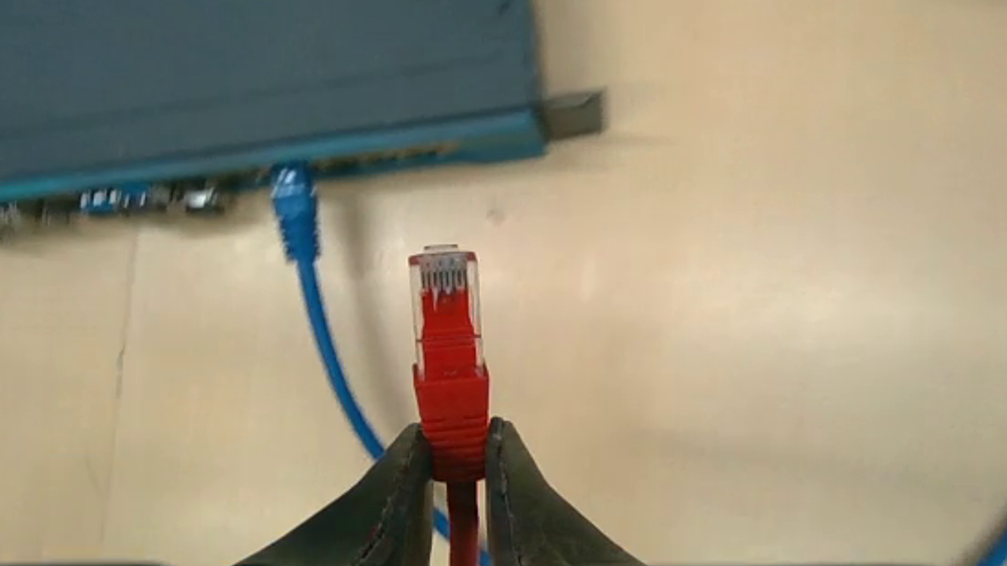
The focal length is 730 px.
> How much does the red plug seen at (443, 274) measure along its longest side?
It comes to about 4.4 centimeters.
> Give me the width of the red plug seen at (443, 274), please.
1.3 centimeters wide.
